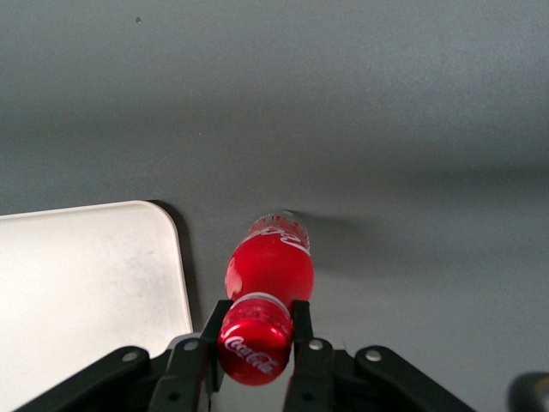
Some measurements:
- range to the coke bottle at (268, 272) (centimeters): 15.6
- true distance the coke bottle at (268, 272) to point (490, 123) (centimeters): 23.5
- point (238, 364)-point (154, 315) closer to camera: point (238, 364)
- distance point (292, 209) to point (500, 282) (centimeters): 19.3
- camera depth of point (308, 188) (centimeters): 28.6
